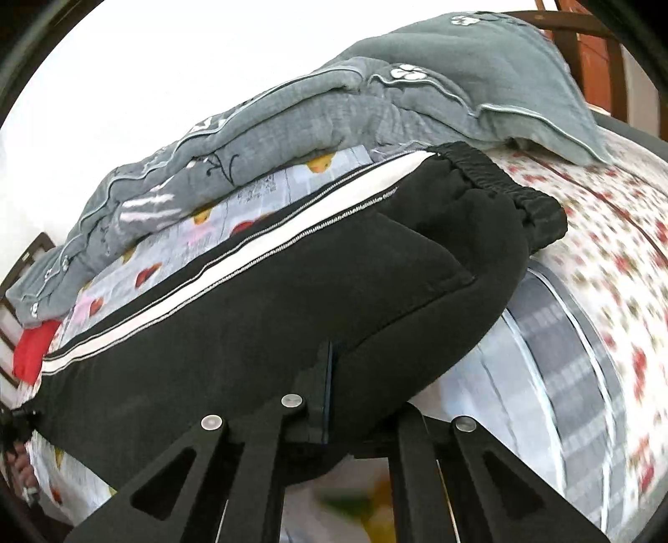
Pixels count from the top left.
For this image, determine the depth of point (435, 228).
Maybe 164 mm.

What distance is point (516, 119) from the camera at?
It's roughly 231 mm from the lens.

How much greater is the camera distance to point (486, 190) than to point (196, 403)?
About 29 mm.

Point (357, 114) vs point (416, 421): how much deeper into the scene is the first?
Roughly 277 mm farther from the camera.

